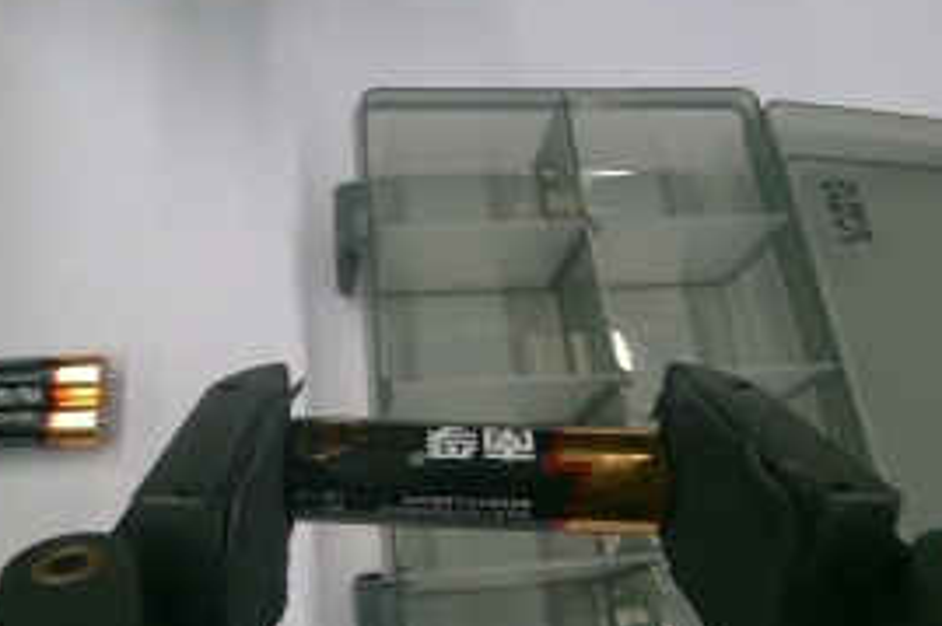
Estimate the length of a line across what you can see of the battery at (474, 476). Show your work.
True span ≈ 1.1 cm
Edges: (473, 526), (475, 428)
Span in the image = √((475 − 473)² + (526 − 428)²) = 98 px
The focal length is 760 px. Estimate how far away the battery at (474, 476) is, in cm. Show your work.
Depth = focal length × true span ÷ span in the image = 760 × 1.1 ÷ 98 = 8.5 cm
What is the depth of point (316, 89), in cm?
28.4
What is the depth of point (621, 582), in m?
0.201
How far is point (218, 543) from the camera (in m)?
0.066
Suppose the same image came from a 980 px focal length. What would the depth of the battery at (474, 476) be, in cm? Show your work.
Depth = focal length × true span ÷ span in the image = 980 × 1.1 ÷ 98 = 11.0 cm
